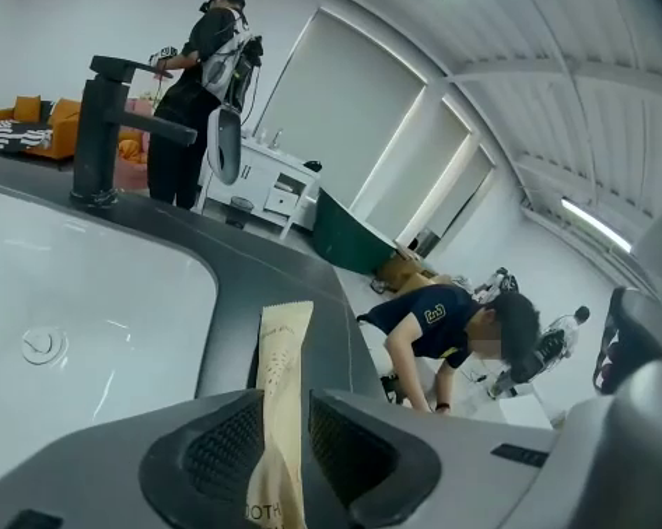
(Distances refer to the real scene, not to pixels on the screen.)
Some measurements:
What is the distance between point <268, 116> and point <291, 143>, measured point to point? No need to be exact.
Answer:
approximately 0.4 metres
What is the range offset of point <435, 200> behind point <268, 116>? No need to be exact.
Answer:
approximately 1.0 metres
distance camera point <291, 143>
No need to be exact.
Answer:
approximately 2.4 metres
Please tell me the depth of point <438, 153> as seen from the camera. No need to be exact.
Answer:
approximately 2.8 metres
What depth does the camera see point <237, 193> at? No need to be exact.
Answer:
approximately 1.9 metres
